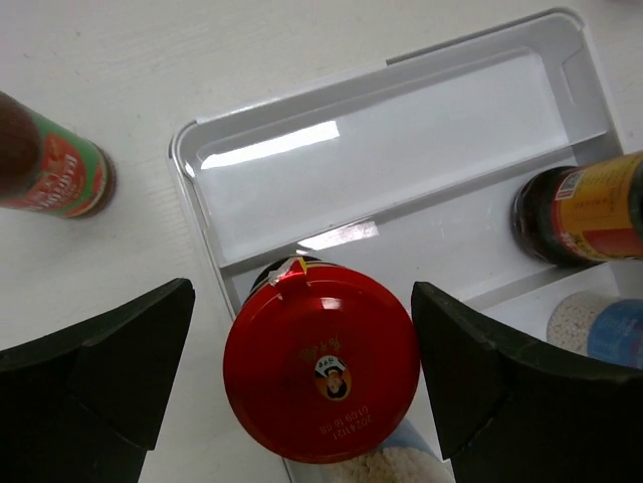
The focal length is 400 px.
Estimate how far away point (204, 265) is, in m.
0.265
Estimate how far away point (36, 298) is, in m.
0.258
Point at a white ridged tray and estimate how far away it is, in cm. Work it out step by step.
Location: (385, 171)
Edges: (213, 275), (620, 152)
Apparent size = sqrt((620 - 213)**2 + (275 - 152)**2) = 425 px
Real size ~ 26.8 cm
Depth = focal length * real size / apparent size = 400 * 26.8 / 425 = 25.2 cm
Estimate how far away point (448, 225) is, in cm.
27.3
